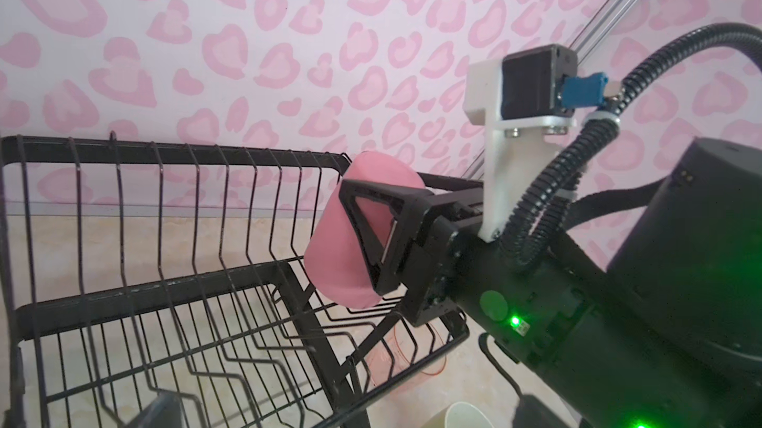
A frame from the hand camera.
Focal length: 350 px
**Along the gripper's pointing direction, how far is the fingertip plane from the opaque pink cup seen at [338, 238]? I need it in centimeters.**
about 17.1 cm

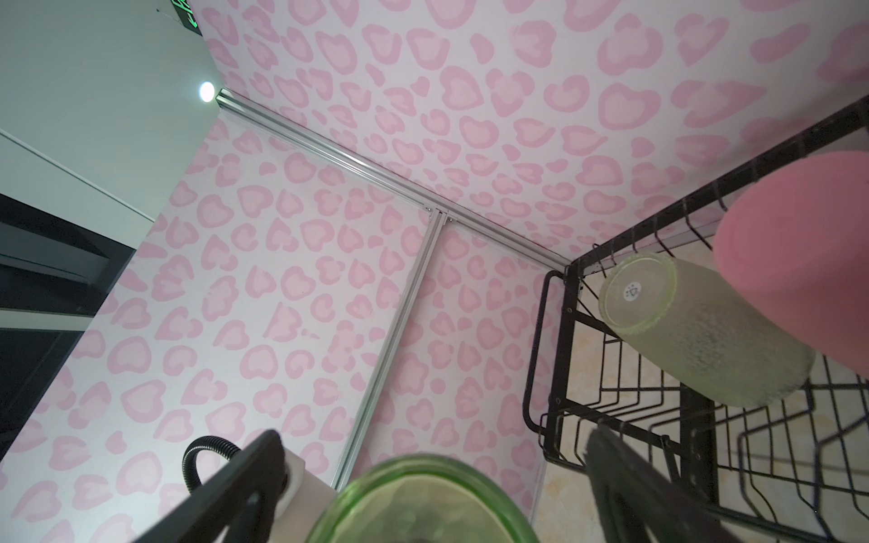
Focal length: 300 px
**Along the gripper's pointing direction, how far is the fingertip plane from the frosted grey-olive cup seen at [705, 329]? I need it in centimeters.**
about 7.4 cm

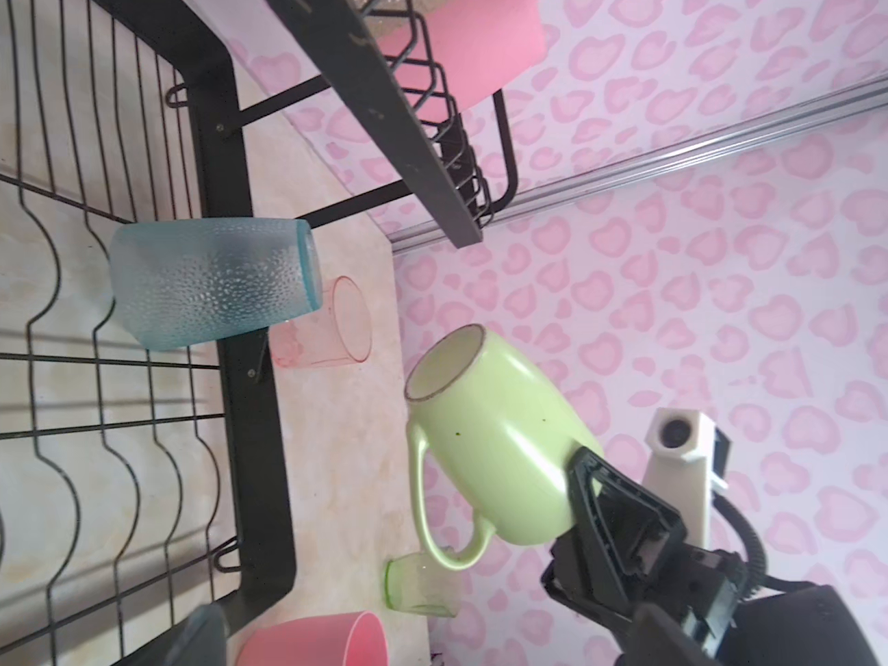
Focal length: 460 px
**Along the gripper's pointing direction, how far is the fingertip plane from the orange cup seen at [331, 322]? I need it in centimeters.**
about 33.9 cm

